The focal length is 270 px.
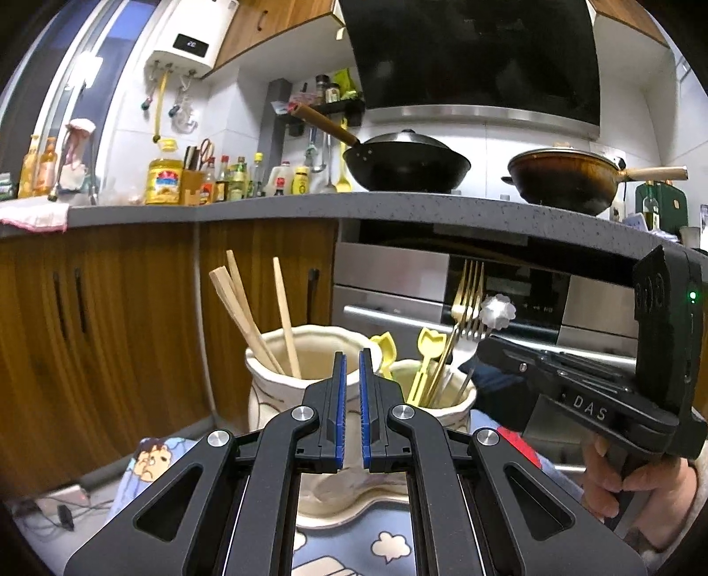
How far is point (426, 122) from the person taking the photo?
34.13 inches

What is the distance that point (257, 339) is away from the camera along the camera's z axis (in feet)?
0.485

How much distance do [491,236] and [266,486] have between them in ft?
1.654

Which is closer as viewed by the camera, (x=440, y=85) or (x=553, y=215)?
(x=553, y=215)

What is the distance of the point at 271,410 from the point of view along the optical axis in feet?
0.451

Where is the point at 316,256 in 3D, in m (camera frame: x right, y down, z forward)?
(-0.069, -0.066, 0.497)

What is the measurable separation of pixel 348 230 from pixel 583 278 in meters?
0.415

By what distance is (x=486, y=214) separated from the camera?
324mm

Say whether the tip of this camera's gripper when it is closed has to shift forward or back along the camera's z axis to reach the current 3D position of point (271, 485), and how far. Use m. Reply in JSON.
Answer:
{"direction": "back", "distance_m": 0.079}

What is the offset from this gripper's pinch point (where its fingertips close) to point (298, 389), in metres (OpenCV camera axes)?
(-0.027, 0.013, -0.004)

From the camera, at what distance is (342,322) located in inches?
19.17

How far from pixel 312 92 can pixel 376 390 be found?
1.334m

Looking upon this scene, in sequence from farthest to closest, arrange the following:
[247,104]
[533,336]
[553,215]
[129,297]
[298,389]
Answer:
[247,104]
[129,297]
[533,336]
[553,215]
[298,389]

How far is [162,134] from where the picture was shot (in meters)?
0.863

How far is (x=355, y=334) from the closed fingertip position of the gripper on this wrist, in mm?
58

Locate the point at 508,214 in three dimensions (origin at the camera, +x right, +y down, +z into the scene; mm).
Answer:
(204, -104, 310)

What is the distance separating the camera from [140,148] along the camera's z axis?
788mm

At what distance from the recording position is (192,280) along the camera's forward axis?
0.699 metres

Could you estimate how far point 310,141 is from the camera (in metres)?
1.026

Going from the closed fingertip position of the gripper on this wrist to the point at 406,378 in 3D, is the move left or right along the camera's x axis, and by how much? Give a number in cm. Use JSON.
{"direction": "right", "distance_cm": 4.4}

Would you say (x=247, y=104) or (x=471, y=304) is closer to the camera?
(x=471, y=304)

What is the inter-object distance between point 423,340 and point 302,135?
121.4 cm

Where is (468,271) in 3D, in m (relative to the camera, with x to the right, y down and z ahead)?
(0.110, -0.021, 0.246)

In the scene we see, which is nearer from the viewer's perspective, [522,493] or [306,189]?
[522,493]

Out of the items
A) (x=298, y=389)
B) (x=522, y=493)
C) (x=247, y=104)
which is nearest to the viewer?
(x=522, y=493)

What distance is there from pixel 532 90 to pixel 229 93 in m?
1.252

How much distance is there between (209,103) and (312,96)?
55.0 centimetres
